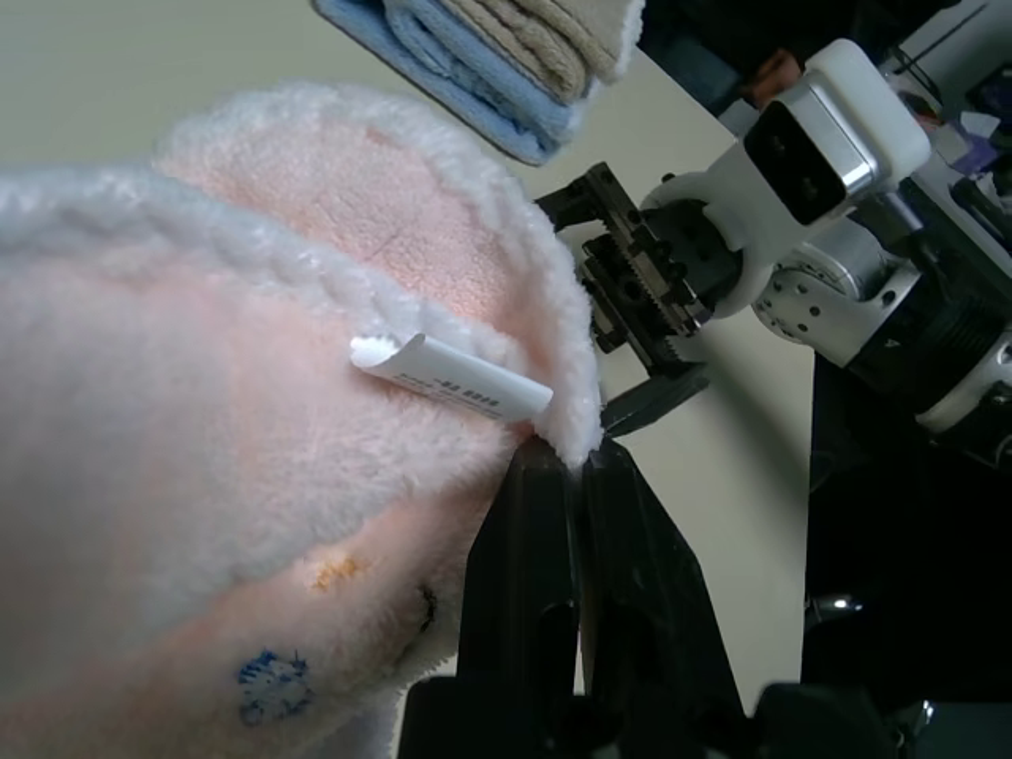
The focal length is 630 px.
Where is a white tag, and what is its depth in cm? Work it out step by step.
Pixel: (451, 373)
Endpoints: (356, 336), (540, 414)
Size in the image = √((540 - 356)² + (414 - 336)²) = 200 px
Physical size ≈ 5.1 cm
Depth = focal length · physical size / size in the image = 630 · 5.1 / 200 = 16.1 cm
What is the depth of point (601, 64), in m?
0.35
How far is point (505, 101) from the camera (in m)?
0.37
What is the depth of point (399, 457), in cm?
16.1
